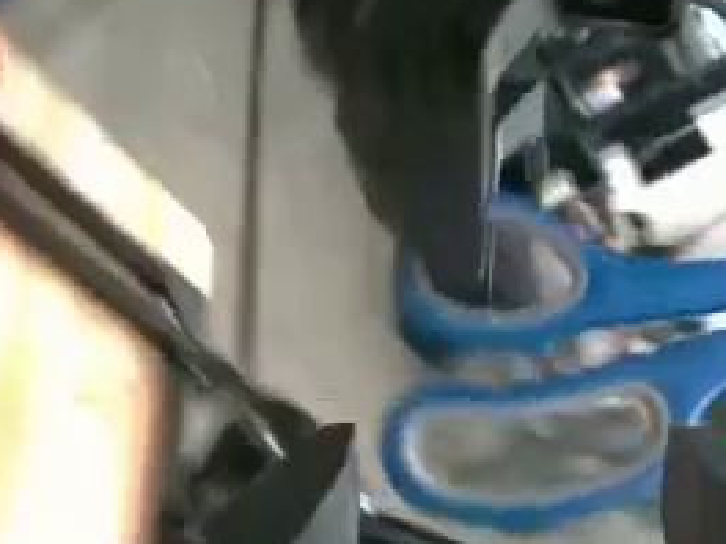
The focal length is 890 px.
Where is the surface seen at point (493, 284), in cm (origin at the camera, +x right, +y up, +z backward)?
(3.3, -0.3, -22.5)

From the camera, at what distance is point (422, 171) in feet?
0.712

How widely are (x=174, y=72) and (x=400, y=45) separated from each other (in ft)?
9.043

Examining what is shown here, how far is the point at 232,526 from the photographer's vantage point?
7.6 cm

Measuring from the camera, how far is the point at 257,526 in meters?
0.078

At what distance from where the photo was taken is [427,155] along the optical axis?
0.216 meters

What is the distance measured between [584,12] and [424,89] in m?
0.076

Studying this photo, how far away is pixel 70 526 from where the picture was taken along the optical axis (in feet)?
1.970

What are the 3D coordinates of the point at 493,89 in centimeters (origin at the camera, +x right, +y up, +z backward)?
(3.2, 4.5, -22.0)

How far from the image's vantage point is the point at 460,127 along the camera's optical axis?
215 millimetres

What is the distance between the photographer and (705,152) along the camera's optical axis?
3.499 meters

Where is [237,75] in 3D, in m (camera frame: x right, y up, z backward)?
(-0.433, 0.695, -3.268)

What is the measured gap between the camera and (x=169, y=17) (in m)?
3.005

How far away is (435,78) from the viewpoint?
0.217 meters

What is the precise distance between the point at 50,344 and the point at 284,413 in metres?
0.297
